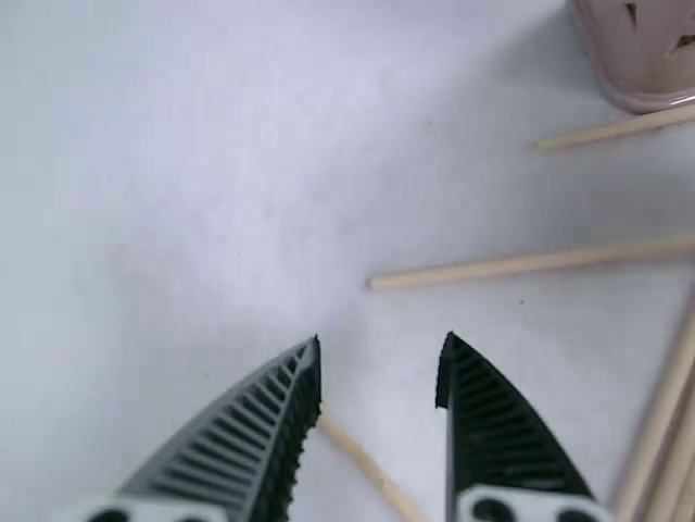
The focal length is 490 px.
From where the picture was taken, the spot at pixel (54, 216) is about 20 cm away.
In this image, the depth of the spot at pixel (469, 67) is roughly 19 cm.
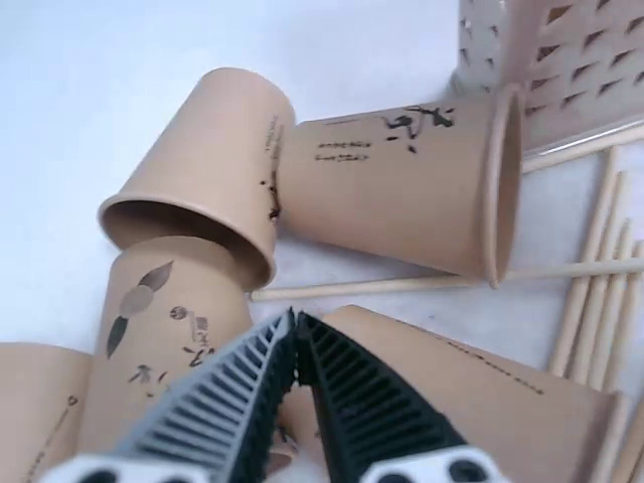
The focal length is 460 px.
From where the picture was taken, the spot at pixel (176, 156) is about 17 cm away.
In this image, the depth of the spot at pixel (307, 332) is roughly 12 cm.
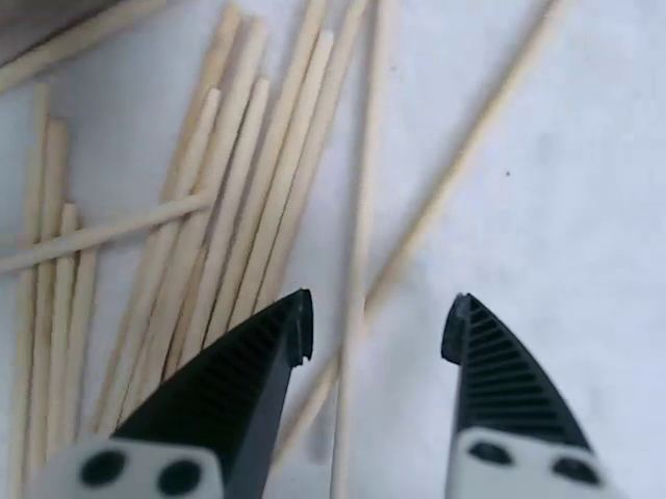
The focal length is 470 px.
From where the picture was taken, the spot at pixel (620, 370) is about 15 cm away.
In this image, the depth of the spot at pixel (416, 89) is roughly 14 cm.
